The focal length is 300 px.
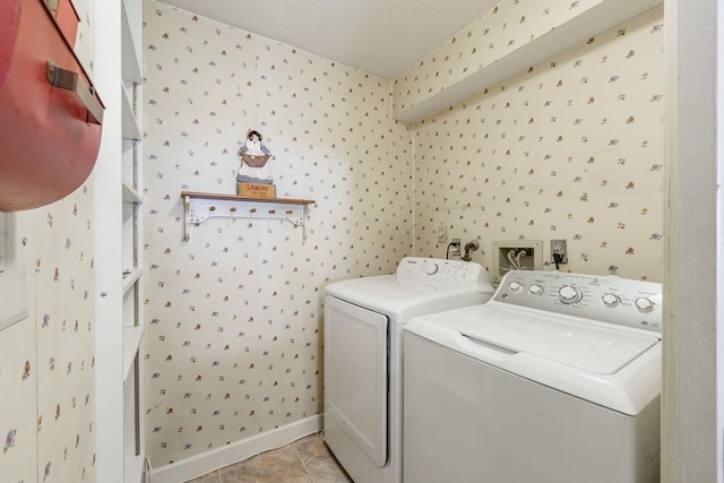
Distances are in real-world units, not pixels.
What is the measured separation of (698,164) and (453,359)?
31.8 inches

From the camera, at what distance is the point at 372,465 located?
141 centimetres

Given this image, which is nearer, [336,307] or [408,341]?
[408,341]

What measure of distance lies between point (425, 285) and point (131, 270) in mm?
1463

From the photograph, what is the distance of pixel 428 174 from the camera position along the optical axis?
2328 mm

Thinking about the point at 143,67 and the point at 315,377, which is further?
the point at 315,377

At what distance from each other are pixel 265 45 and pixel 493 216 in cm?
175

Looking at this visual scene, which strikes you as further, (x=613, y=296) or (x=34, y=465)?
(x=613, y=296)

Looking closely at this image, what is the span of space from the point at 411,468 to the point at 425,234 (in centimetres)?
153

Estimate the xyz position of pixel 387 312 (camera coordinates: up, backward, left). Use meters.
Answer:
(-0.31, -1.30, -0.11)

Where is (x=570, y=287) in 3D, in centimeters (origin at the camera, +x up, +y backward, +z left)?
(-19, -121, -84)

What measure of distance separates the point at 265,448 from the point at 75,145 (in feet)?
6.66

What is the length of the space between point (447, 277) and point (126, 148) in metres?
1.78

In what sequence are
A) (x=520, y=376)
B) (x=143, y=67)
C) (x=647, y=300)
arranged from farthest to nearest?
1. (x=143, y=67)
2. (x=647, y=300)
3. (x=520, y=376)

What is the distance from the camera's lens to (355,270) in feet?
7.20

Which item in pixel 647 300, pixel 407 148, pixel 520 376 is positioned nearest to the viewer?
pixel 520 376

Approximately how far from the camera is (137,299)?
1456 millimetres

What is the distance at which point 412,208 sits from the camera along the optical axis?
2479mm

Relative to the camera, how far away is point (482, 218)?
190 cm

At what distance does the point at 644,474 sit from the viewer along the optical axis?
0.64m

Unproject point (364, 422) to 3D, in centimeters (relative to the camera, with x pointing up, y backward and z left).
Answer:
(-87, -144, -1)

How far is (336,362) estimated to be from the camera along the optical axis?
171 cm

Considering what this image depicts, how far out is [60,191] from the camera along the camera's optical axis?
375mm
